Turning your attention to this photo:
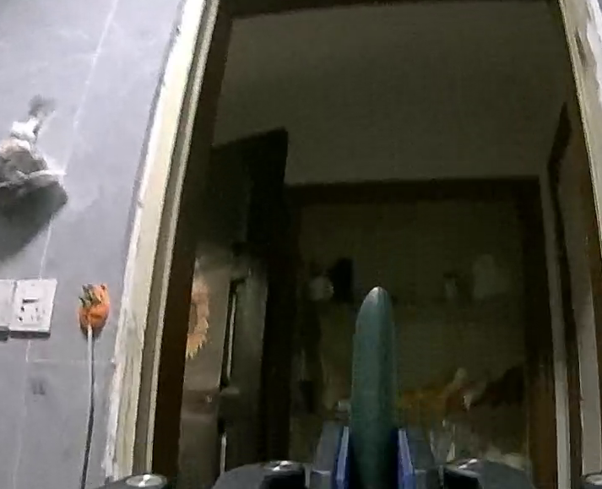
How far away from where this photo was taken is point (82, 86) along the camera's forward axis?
1146mm

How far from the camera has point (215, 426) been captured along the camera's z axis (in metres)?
1.640

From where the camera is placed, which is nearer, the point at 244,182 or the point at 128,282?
the point at 128,282

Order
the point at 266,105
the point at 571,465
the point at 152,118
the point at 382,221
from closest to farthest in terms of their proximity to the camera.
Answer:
the point at 152,118 → the point at 571,465 → the point at 266,105 → the point at 382,221

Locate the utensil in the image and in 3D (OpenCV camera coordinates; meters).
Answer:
(373, 444), at (0.013, 0.037, 0.113)

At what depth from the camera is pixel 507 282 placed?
83.11 inches

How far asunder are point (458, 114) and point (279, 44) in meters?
0.642

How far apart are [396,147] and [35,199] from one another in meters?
1.393

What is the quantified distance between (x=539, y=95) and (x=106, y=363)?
150.9 centimetres

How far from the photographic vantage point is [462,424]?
1964 millimetres

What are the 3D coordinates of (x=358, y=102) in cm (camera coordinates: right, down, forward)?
(17.5, -44.8, 194.1)

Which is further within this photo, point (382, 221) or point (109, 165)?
point (382, 221)

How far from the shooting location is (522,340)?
6.644 feet

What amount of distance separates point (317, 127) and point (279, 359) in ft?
2.535

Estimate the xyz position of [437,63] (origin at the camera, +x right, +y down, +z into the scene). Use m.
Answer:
(0.384, -0.525, 1.728)

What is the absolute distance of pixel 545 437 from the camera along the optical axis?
5.986 feet

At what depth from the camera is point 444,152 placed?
2170 mm

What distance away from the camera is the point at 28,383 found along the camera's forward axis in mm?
928
